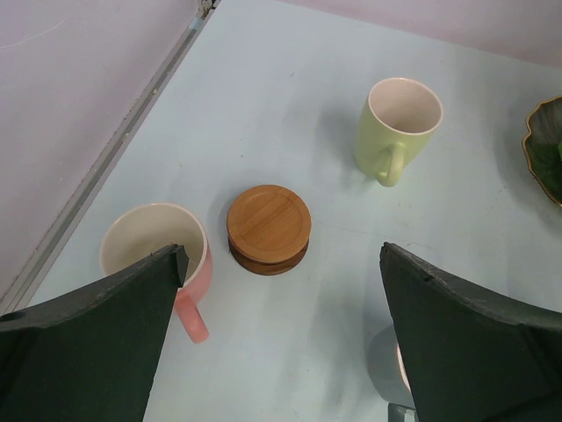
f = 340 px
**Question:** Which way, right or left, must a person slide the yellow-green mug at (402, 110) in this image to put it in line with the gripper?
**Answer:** left

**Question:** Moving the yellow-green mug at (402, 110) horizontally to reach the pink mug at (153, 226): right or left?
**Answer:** left

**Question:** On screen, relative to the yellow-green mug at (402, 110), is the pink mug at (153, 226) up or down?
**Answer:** down

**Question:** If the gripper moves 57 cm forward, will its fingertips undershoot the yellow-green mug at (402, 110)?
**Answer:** nope

